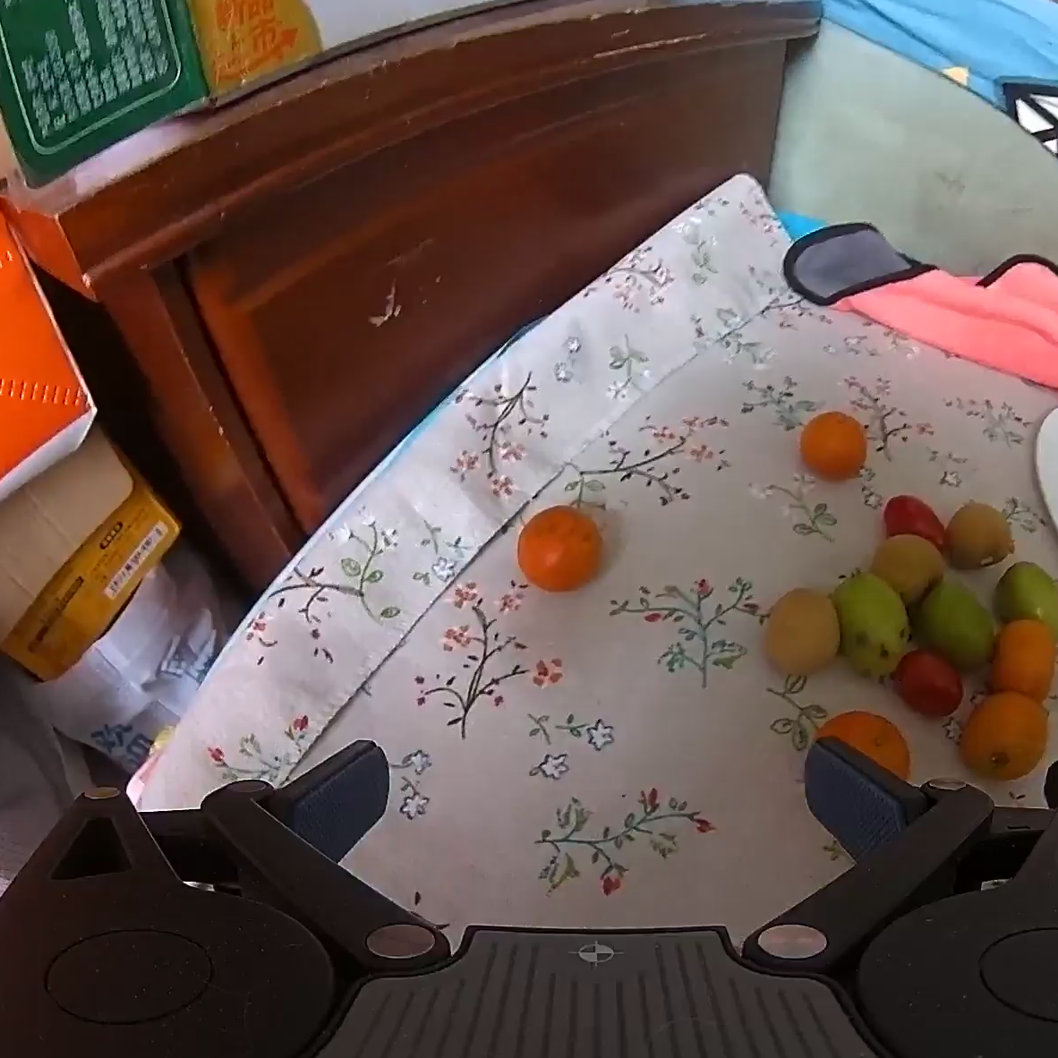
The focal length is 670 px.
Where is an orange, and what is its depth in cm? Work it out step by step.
Pixel: (559, 546)
Edges: (559, 506), (559, 591)
Size in the image = 591 - 506 = 85 px
True size ~ 3.0 cm
Depth = focal length * true size / size in the image = 670 * 3.0 / 85 = 23.6 cm
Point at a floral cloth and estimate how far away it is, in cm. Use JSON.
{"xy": [599, 752], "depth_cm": 21.3}
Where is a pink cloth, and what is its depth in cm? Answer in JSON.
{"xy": [1027, 324], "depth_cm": 32.3}
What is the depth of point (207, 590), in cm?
39.0
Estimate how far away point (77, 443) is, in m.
0.204
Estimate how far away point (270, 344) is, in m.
0.190
